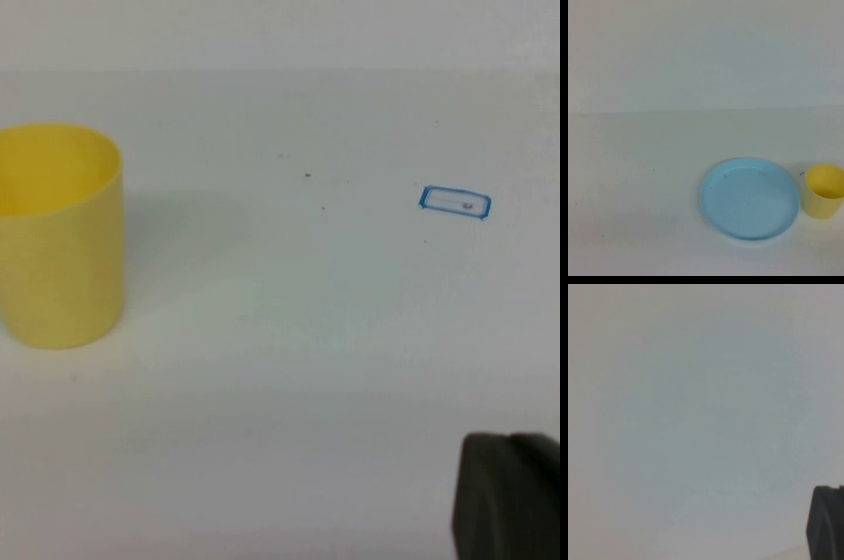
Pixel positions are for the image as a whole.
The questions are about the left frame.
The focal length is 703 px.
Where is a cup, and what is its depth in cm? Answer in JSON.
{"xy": [38, 235], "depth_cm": 27.0}
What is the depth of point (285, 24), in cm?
51.7
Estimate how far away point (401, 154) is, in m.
0.425
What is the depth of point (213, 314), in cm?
32.9
